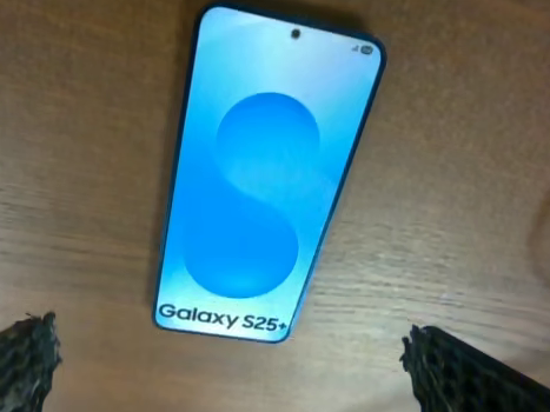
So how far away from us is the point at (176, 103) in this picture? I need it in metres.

Close to 0.158 metres.

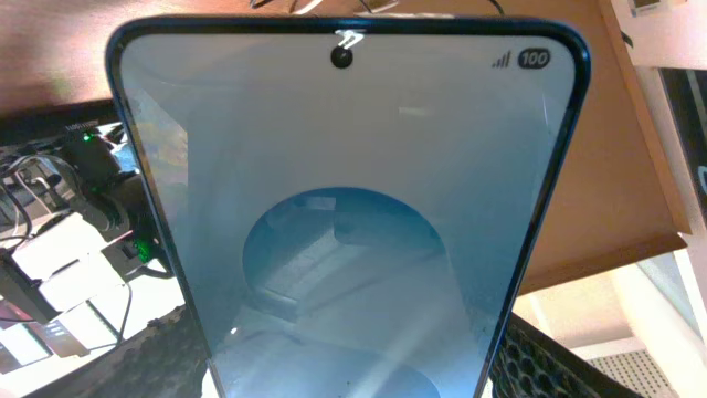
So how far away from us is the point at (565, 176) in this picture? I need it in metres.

Close to 0.837 metres.

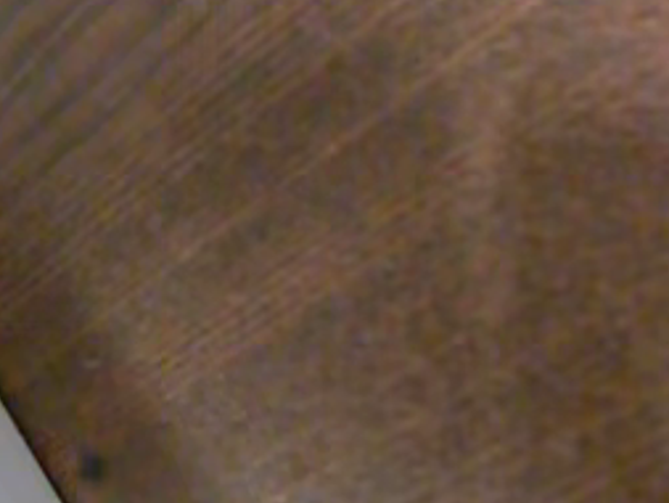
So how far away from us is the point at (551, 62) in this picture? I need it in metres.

Close to 0.106 metres.

